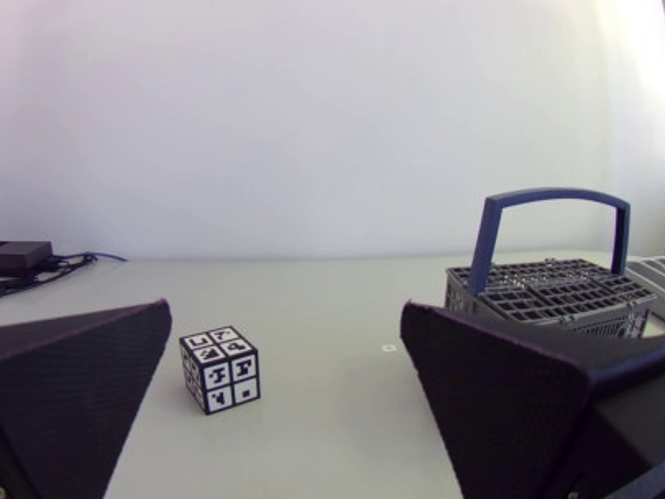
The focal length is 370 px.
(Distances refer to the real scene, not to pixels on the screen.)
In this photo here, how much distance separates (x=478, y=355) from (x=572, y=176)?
1061 mm

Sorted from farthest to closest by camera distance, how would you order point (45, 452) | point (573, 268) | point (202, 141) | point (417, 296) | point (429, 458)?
1. point (202, 141)
2. point (417, 296)
3. point (573, 268)
4. point (429, 458)
5. point (45, 452)

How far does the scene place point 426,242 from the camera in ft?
2.83

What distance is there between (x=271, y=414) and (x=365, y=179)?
1.886 feet

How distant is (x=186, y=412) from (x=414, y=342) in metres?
0.30

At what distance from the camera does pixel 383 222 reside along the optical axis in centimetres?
83.2

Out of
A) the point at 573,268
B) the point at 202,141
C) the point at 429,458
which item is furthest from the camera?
the point at 202,141

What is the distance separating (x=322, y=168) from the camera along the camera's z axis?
777mm

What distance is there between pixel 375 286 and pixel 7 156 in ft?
3.03

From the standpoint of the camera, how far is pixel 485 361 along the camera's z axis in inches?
2.75

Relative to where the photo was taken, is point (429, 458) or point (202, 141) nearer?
point (429, 458)

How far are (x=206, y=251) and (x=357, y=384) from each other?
1.727ft

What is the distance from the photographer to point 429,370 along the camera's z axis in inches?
3.68

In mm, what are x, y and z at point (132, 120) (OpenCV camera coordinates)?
(-427, -275, 682)

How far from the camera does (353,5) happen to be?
2.238ft

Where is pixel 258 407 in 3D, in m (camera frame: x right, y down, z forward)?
(-0.069, 0.158, 0.341)

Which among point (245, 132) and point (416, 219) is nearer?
point (245, 132)

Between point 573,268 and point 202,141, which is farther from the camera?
point 202,141

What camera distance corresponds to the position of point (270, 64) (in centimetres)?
69.7

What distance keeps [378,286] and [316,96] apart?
408 mm

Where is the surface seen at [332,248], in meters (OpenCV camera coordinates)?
(0.000, -0.002, 0.830)

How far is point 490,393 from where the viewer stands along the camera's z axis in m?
0.07

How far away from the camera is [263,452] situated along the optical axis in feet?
0.93
